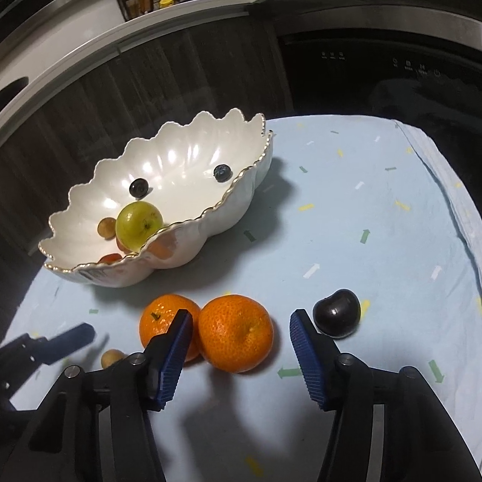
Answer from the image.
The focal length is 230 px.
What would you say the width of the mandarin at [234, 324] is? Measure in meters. 0.040 m
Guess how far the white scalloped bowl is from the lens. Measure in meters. 0.315 m
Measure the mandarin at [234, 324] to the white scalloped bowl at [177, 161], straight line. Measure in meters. 0.278 m
